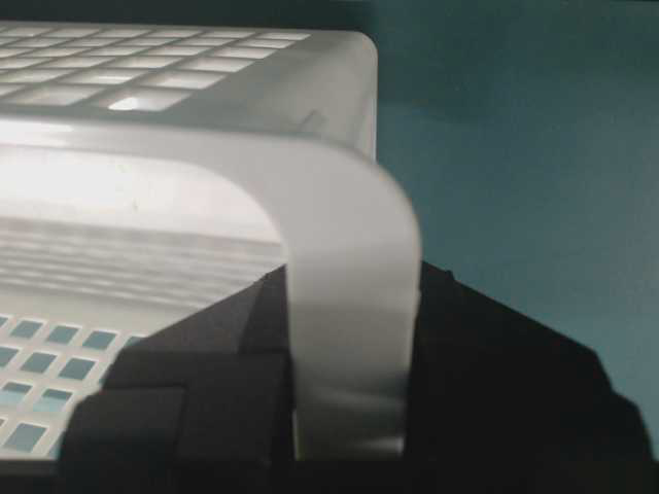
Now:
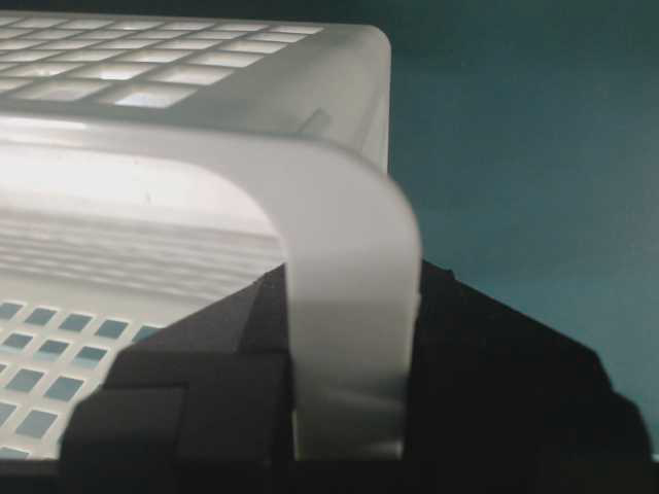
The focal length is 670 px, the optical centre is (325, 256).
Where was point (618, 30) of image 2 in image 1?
[637, 43]
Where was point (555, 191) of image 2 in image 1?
[566, 219]
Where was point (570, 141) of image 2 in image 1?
[583, 165]
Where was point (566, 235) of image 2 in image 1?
[578, 266]
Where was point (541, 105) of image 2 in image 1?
[550, 126]
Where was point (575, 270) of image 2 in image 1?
[587, 303]
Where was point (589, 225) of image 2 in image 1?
[603, 256]
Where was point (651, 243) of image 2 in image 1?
out of view
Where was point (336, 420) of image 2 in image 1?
moved
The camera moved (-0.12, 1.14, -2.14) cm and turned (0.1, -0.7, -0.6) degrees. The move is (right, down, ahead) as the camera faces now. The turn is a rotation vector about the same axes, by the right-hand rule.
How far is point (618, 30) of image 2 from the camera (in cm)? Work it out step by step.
Same point in image 1: (637, 43)
Lens distortion: small
With the camera's turn undone = (637, 43) rotated by (-0.1, 0.7, 0.6) degrees = (649, 46)
Parallax in x = 649 − 618 = 31 px
Pixels from centre = 649 − 325 = 324 px
Depth = (focal length × move right − pixels from centre × move ahead) ÷ parallax = (670 × (-0.12) − 324 × (-2.14)) ÷ 31 = (-80.4 − (-693.36)) ÷ 31 = 612.96 ÷ 31 = 19.8 cm
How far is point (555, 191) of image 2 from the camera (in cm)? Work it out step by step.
Same point in image 1: (566, 219)
Lens distortion: small
With the camera's turn undone = (566, 219) rotated by (-0.1, 0.7, 0.6) degrees = (576, 223)
Parallax in y = 223 − 191 = 32 px
Pixels from centre = 223 − 256 = -33 px
Depth = (focal length × move down − pixels from centre × move ahead) ÷ parallax = (670 × 1.14 − (-33) × (-2.14)) ÷ 32 = (763.8 − 70.62) ÷ 32 = 693.18 ÷ 32 = 21.7 cm
